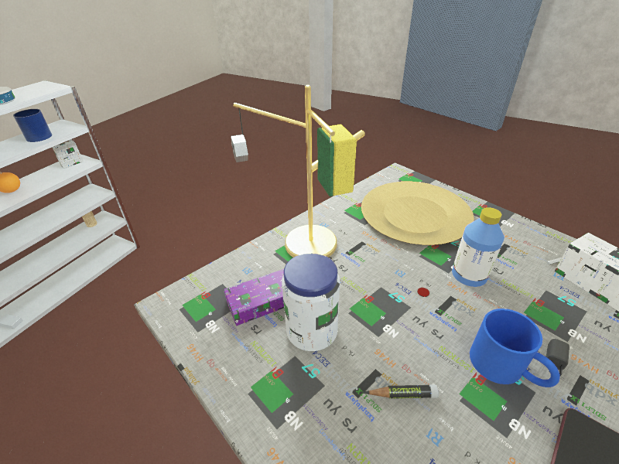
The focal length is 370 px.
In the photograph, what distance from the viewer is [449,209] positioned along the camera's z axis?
2.751 feet

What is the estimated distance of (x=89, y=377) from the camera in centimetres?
121.3

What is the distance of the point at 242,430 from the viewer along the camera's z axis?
1.558 ft

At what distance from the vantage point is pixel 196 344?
577mm

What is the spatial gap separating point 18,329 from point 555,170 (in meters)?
2.798

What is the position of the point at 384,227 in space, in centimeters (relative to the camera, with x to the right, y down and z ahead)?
(15.9, -0.9, 78.1)

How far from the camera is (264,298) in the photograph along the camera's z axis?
60.9cm

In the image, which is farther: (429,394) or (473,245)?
(473,245)

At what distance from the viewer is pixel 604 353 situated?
55.2 centimetres

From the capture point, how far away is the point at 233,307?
0.596 meters

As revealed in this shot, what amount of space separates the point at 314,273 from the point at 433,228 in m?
0.393

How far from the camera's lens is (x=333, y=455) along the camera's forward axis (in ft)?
1.477

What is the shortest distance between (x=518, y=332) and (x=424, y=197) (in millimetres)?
419

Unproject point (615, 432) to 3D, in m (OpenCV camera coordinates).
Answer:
(0.382, 0.251, 0.457)

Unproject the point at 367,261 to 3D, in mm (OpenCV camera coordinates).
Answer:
(113, 57, 720)

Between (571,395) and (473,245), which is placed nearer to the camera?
(571,395)

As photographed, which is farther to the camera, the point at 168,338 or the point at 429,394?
the point at 168,338

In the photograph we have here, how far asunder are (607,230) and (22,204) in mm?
2466

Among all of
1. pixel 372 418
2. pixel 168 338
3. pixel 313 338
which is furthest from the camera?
pixel 168 338

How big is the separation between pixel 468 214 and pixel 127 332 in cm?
122.8

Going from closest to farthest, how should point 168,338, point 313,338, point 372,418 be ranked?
point 372,418 < point 313,338 < point 168,338

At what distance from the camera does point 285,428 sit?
47.5cm

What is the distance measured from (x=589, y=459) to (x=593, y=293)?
0.308 meters
